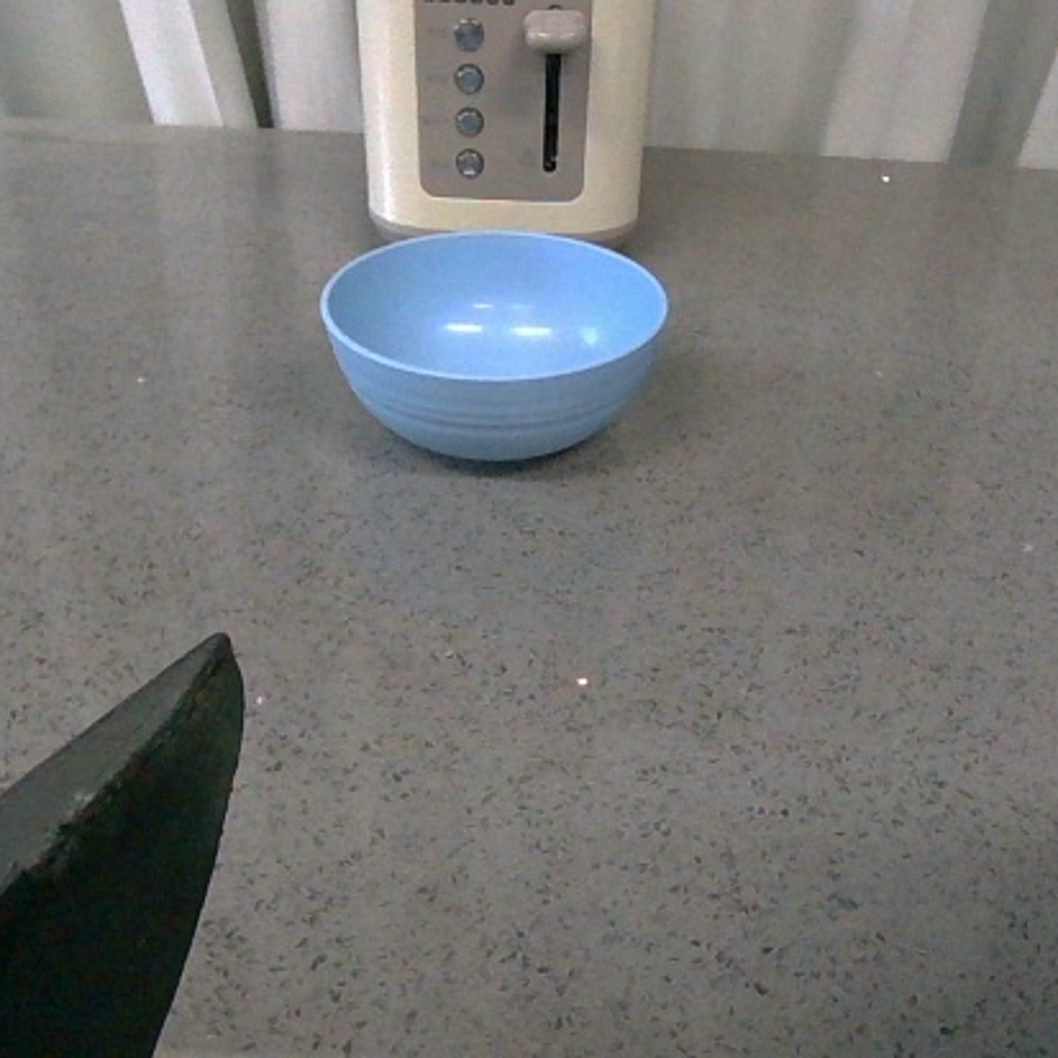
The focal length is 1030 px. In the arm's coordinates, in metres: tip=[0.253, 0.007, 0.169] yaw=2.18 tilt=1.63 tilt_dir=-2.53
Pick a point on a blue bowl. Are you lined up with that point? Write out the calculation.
Blue bowl: pixel (493, 341)
Going straight down, the gripper lands: below the image
Gap right in the image ≈ -0.038 m
Gap up in the image ≈ 0.368 m
Image right, in the arm's axes = (cos(yaw), sin(yaw)) = (cos(2.18), sin(2.18)) = (-0.572, 0.820)
Image up, in the arm's axes = (-sin(yaw), cos(yaw)) = (-0.820, -0.572)
Move = gap right × image right + gap up × image up = -0.038 × (-0.572, 0.820) + 0.368 × (-0.820, -0.572) = (-0.280, -0.242) m
Target = tip + move = (0.253, 0.007) + (-0.280, -0.242) = (-0.027, -0.235) m
Distance to move = √((-0.280)² + (-0.242)²) = 0.370 m
Lined up (within 0.02 m)? 0.370 ≥ 0.02, so no
